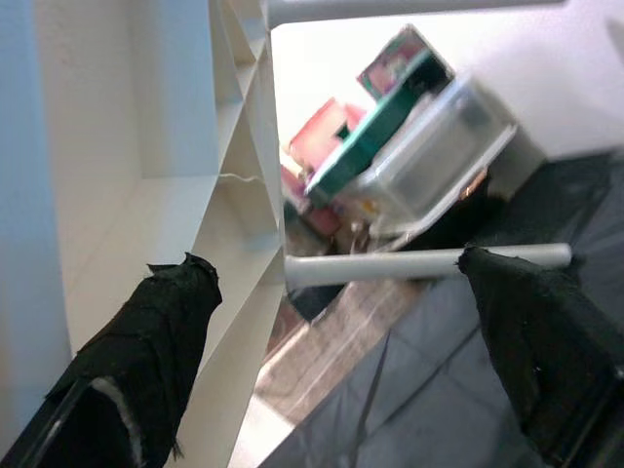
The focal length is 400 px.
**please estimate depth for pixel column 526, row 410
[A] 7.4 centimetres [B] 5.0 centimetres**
A

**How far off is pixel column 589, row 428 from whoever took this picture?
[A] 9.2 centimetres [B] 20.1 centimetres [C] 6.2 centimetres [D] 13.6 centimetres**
C

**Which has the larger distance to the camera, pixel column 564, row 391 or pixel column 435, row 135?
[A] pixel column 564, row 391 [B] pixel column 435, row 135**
B

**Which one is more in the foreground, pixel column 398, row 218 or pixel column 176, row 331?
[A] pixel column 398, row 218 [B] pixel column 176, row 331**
B

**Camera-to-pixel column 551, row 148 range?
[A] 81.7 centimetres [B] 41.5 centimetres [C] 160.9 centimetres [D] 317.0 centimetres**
A

